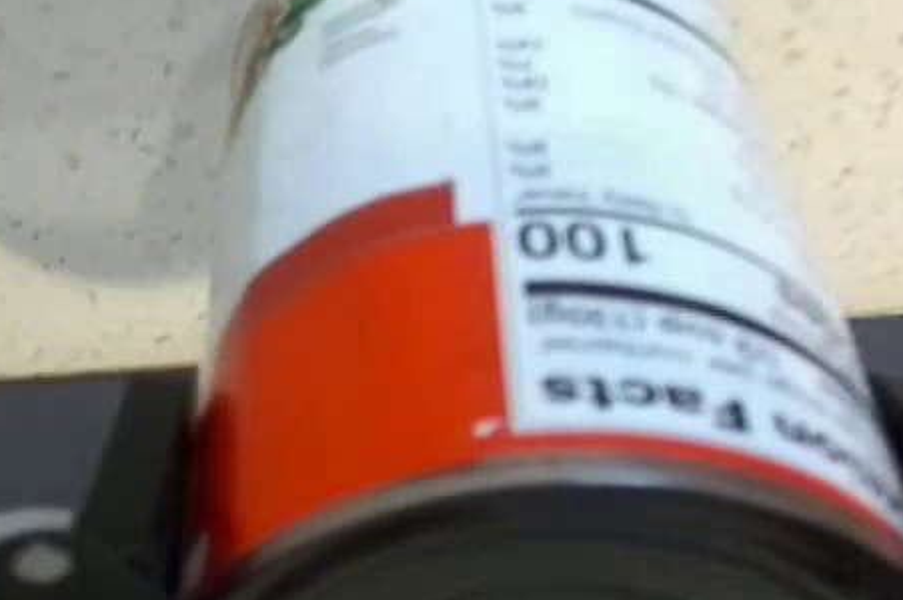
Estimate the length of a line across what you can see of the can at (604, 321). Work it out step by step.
Real size ~ 6.6 cm
Endpoints: (211, 321), (843, 321)
Size in pixels = 843 - 211 = 632 px
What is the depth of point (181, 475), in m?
0.144
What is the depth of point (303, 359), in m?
0.143
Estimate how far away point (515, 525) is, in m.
0.125
